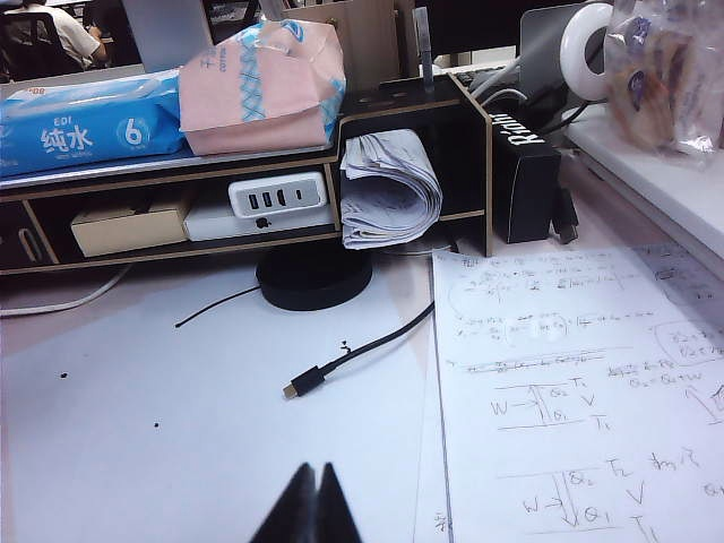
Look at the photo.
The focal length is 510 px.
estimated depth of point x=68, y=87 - 47 cm.
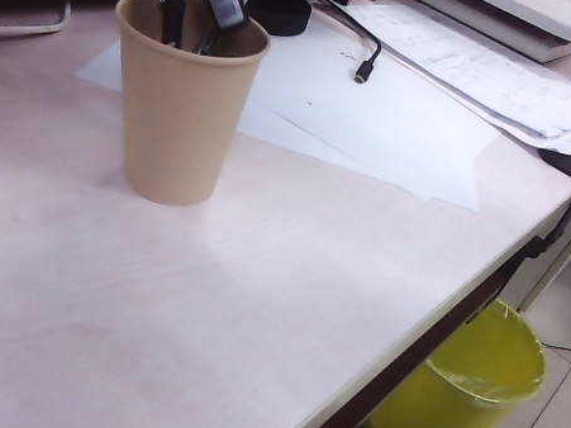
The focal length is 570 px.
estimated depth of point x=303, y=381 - 25 cm.
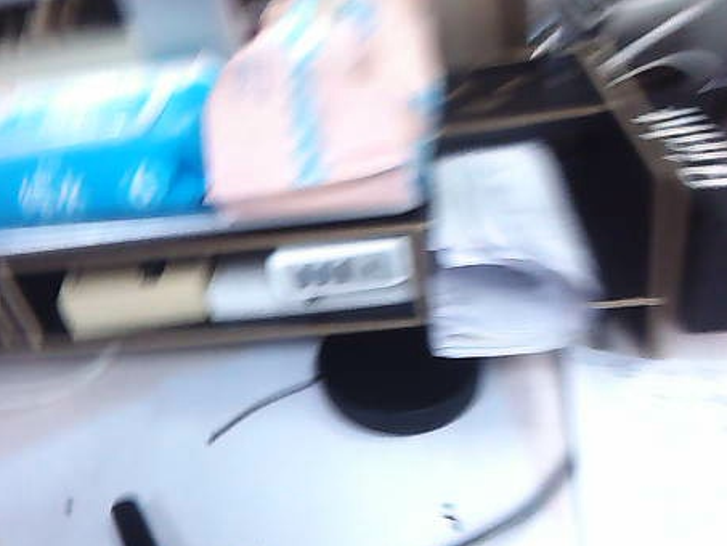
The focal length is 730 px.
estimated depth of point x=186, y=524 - 38 cm.
